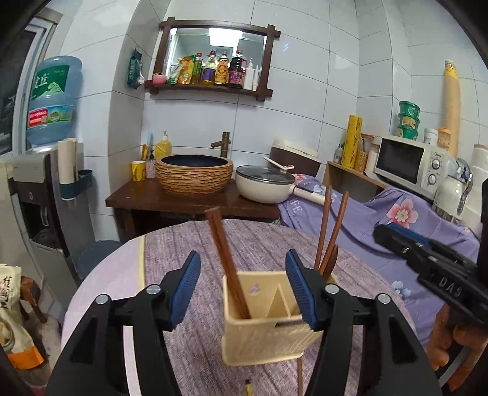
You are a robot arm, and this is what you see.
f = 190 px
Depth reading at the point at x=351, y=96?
106.3 cm.
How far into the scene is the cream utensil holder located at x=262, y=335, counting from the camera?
16.3 cm.
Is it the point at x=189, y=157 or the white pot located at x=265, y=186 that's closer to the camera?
The white pot located at x=265, y=186.
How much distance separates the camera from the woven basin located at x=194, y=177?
72.9 cm.
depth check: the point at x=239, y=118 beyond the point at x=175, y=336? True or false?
True.
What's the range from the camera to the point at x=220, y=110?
102.3 cm.
